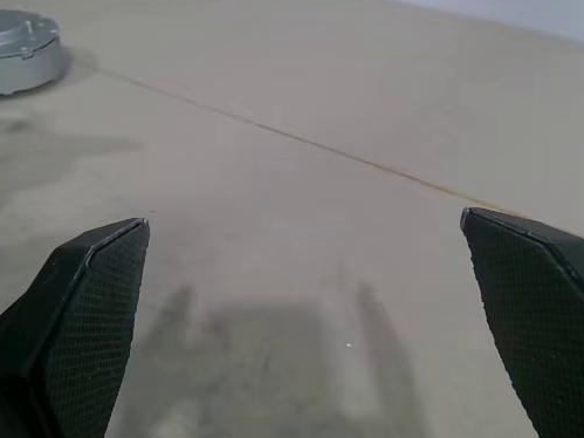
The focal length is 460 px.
Camera distance of pixel column 361, row 324? (Unit: m)
0.196 m

How far is pixel column 402, row 361 from pixel column 510, row 369? (Unit: m)
0.103 m

Along the camera's viewing axis, how much farther is pixel column 59, row 61 than pixel column 68, row 300? (Unit: m)
0.250 m

I need to know if pixel column 577, row 381 is closer than 0.031 m to the camera. (Y/N)
N

Find the distance between pixel column 361, row 324 and pixel column 90, row 373. (Unit: m)
0.141 m

Please verify whether the lens is less than 0.12 m from pixel column 402, row 361. (Y/N)
N

Pixel column 90, row 373 — depth? (Unit: m)
0.070 m

